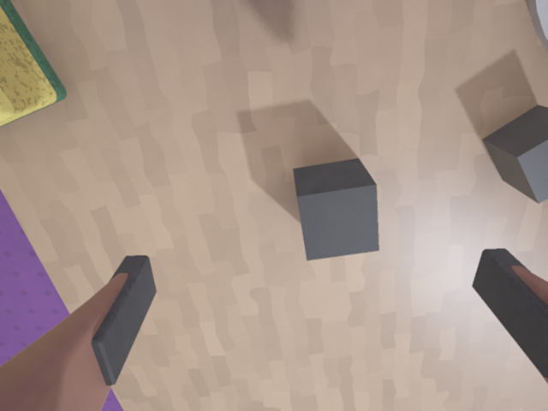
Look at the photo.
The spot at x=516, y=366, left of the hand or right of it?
Looks like right.
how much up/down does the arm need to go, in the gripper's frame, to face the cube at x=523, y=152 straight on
It's 1.9 centimetres up.
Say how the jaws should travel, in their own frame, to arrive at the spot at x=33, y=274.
Approximately 13.5 centimetres to the left, 5.5 centimetres down and 6.9 centimetres forward.
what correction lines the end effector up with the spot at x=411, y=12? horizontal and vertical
The offset is 3.9 centimetres to the right and 6.3 centimetres up.
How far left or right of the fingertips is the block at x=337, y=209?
1.3 centimetres to the right, approximately.
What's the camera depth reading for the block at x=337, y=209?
Approximately 12.6 centimetres.
